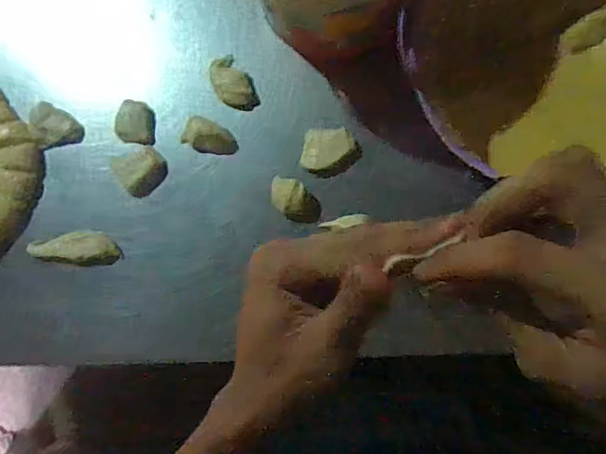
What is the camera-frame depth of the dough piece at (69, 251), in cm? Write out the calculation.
Opposite edges: (25, 249), (121, 249)
Actual size parallel to the image plane ≈ 11.0 cm
Apparent size = 121 - 25 = 96 px
Focal length ≈ 470 px
Distance = focal length · actual size / apparent size = 470 · 11.0 / 96 = 53.9 cm
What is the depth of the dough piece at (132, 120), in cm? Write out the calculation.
Opposite edges: (135, 100), (135, 144)
Actual size parallel to the image plane ≈ 5.3 cm
Apparent size = 144 - 100 = 44 px
Distance = focal length · actual size / apparent size = 470 · 5.3 / 44 = 56.6 cm
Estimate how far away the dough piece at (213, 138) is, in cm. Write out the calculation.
Opposite edges: (184, 126), (236, 152)
Actual size parallel to the image plane ≈ 7.0 cm
Apparent size = √((236 - 184)² + (152 - 126)²) = 58 px
Distance = focal length · actual size / apparent size = 470 · 7.0 / 58 = 56.7 cm
